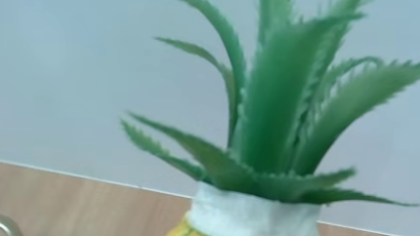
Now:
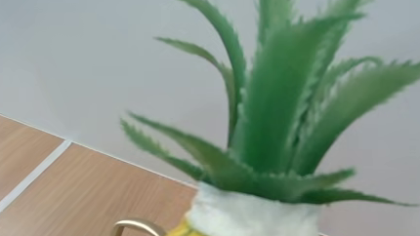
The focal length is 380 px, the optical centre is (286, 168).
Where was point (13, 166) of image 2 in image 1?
out of view
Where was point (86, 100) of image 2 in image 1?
out of view
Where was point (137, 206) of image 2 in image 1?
[4, 203]
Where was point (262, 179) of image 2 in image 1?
moved
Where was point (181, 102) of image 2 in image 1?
[11, 83]
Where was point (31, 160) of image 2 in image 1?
out of view
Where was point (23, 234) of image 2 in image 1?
out of view
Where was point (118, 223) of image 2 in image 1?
out of view
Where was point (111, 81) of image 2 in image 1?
out of view
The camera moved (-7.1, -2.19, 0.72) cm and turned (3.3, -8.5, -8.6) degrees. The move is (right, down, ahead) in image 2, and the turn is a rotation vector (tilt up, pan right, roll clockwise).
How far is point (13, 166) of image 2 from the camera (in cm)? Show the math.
Same point in image 1: out of view, so can't triangulate
Estimated depth ≈ 44.8 cm
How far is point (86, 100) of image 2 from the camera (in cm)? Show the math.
Same point in image 1: out of view, so can't triangulate
Estimated depth ≈ 38.4 cm
